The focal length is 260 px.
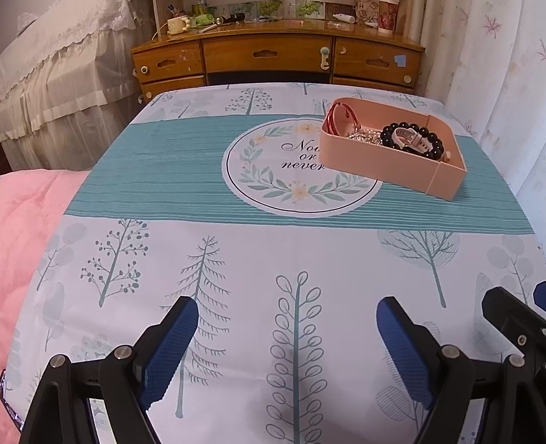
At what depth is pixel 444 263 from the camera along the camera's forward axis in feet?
0.742

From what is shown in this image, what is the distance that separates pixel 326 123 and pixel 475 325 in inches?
11.71

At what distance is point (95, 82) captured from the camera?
2.915 feet

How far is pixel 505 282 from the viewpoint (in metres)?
0.199

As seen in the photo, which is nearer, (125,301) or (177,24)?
(125,301)

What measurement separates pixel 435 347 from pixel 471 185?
35.0cm

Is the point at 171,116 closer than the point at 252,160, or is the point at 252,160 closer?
the point at 252,160

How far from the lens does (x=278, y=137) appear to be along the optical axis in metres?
0.379

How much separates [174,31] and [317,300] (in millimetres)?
1329

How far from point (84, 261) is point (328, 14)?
1593 millimetres

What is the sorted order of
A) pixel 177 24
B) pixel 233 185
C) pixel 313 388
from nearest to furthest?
pixel 313 388 < pixel 233 185 < pixel 177 24

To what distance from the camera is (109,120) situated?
3.506 ft

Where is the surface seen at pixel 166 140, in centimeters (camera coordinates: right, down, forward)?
(-18.0, -13.7, 39.7)

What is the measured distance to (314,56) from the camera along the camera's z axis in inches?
34.02

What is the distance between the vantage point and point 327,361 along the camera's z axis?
179mm

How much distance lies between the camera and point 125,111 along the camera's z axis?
3.738 feet

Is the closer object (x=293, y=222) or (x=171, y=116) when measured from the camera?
(x=293, y=222)

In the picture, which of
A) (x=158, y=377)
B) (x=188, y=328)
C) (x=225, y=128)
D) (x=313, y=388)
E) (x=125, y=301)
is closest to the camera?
(x=158, y=377)

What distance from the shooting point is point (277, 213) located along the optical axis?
11.04 inches

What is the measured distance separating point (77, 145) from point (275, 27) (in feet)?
4.304

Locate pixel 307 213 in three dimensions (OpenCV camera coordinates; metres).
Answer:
(0.038, -0.010, 0.278)

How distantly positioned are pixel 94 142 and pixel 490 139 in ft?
5.813

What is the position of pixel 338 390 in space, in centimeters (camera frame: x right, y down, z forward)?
(4.8, 12.9, 16.3)
